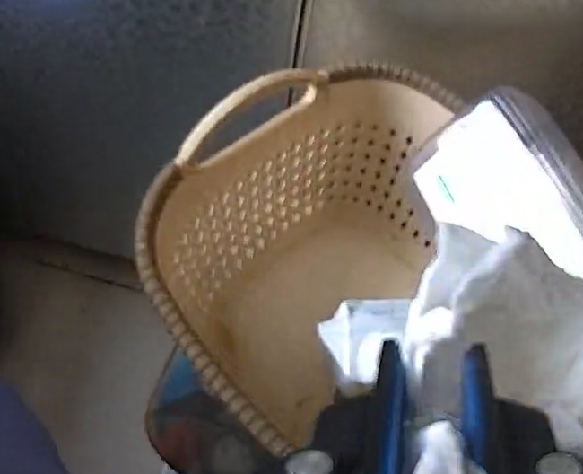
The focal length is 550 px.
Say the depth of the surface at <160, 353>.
about 82.3 centimetres
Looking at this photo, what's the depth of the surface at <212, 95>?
about 46.6 centimetres
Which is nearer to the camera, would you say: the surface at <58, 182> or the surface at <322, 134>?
the surface at <322, 134>
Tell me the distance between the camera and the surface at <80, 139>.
about 56.7 centimetres
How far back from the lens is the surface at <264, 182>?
about 37.0 centimetres
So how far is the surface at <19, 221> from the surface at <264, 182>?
about 58.2 centimetres
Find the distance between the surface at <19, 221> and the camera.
about 78.4 centimetres
